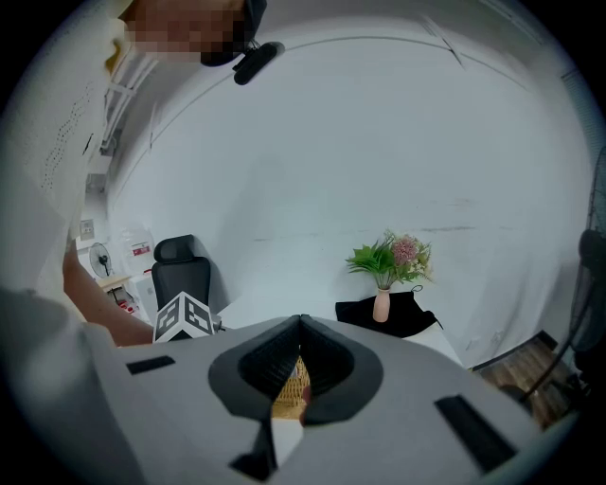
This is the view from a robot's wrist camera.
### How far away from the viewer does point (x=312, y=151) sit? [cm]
Depth: 50.8 centimetres.

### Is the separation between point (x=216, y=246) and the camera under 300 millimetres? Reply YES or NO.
NO.

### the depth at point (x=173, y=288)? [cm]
71.7 centimetres or so.

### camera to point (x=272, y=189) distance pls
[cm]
Close to 58.2 centimetres.

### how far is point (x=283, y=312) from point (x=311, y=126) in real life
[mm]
788 millimetres or so.

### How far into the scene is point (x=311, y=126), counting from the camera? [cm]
Depth: 48.8 centimetres.

